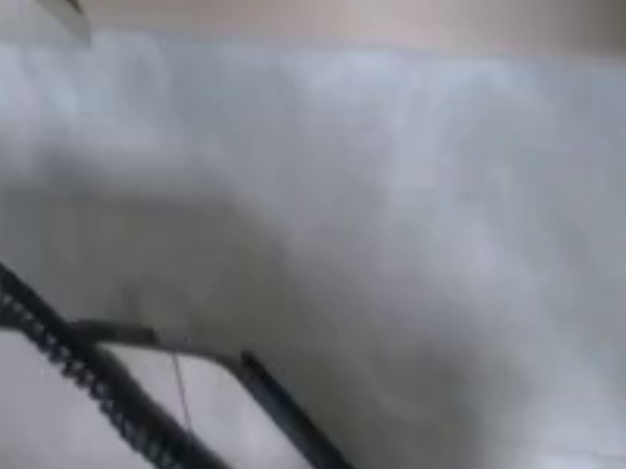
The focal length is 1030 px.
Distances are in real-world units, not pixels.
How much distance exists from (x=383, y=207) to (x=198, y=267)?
0.472ft

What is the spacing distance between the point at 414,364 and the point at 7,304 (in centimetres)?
32.3

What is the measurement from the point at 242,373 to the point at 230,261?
0.244 metres

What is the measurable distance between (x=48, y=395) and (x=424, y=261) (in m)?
0.321

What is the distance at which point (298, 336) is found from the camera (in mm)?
768

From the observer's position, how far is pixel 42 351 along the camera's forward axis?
537 millimetres

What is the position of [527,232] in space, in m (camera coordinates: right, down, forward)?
(0.149, 0.000, 0.758)

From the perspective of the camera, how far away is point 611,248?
0.752 m

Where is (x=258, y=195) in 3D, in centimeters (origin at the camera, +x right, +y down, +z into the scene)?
(-4.3, -2.8, 77.8)

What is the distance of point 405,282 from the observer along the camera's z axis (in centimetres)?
76.2

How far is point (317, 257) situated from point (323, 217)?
3.0 cm

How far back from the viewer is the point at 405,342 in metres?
0.760

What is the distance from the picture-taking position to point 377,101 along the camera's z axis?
77.9 centimetres

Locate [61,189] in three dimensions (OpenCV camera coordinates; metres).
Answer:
(-0.197, -0.035, 0.793)

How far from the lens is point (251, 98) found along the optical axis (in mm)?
784

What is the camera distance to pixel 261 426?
532 mm

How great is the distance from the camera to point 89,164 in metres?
0.791

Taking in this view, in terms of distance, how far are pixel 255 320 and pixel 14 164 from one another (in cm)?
22.7
